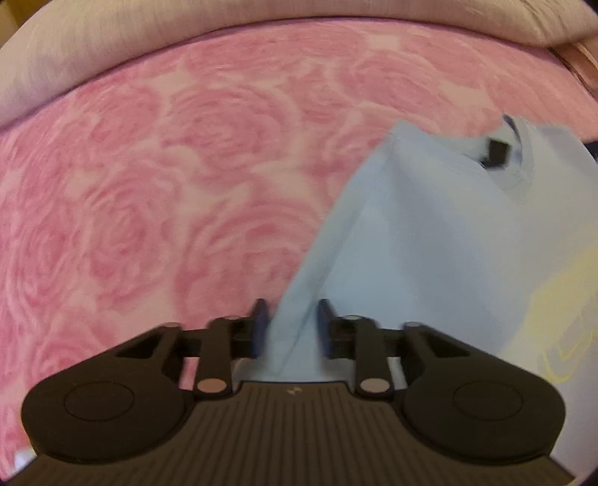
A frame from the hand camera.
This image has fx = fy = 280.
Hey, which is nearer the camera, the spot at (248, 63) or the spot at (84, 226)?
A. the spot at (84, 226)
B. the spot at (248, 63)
A
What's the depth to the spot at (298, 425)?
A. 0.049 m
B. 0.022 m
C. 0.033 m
A
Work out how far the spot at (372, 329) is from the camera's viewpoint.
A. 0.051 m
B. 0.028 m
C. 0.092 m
C
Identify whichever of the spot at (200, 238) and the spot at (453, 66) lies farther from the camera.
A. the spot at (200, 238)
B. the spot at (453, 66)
B
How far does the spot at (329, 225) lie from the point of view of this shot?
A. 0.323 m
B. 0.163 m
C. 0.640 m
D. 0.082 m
B
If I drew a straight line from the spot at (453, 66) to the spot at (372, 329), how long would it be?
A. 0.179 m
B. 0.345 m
B
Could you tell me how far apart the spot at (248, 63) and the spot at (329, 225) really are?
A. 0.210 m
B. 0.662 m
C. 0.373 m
A
